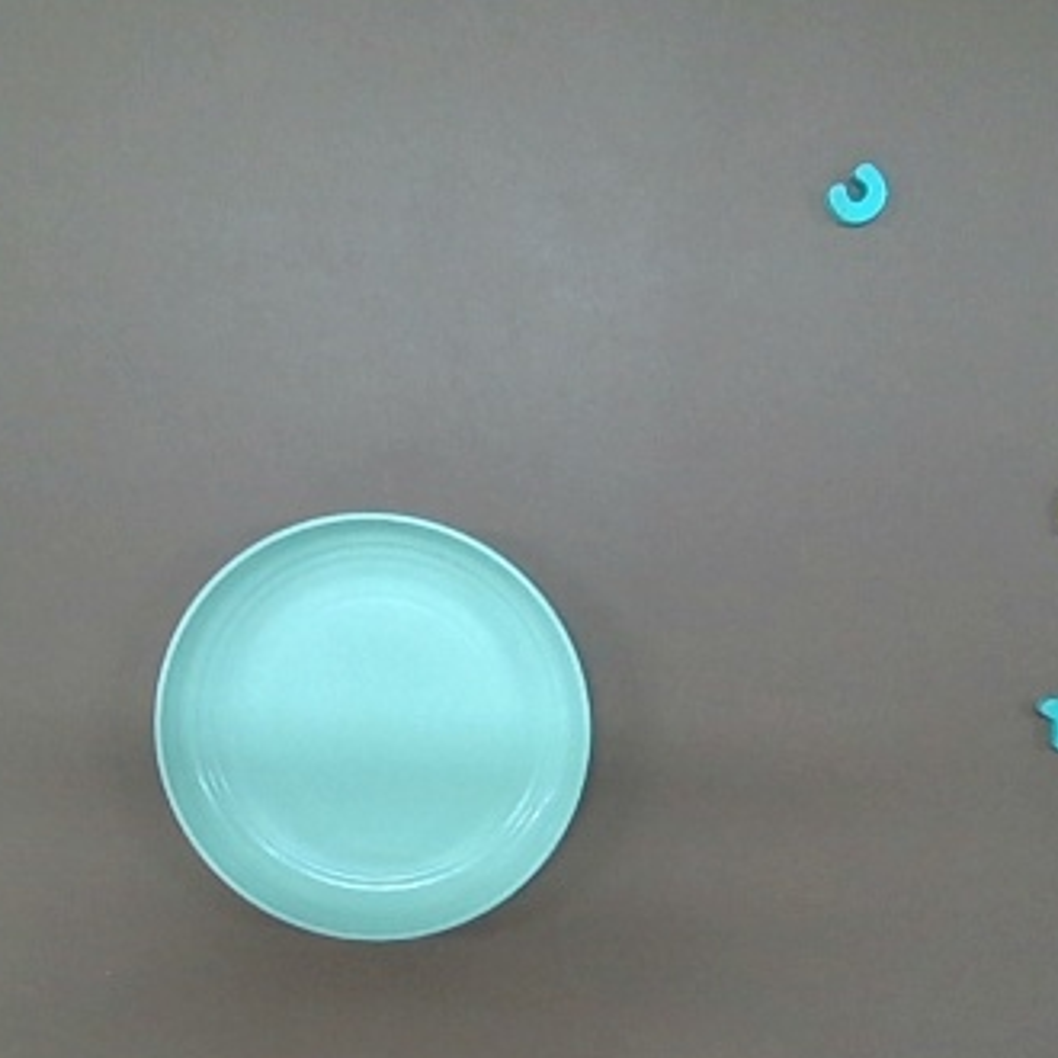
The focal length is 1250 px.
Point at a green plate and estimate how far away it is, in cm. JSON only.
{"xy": [373, 726], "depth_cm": 58.4}
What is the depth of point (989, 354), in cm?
55.4
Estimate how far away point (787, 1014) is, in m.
0.611
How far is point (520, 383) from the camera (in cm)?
55.9
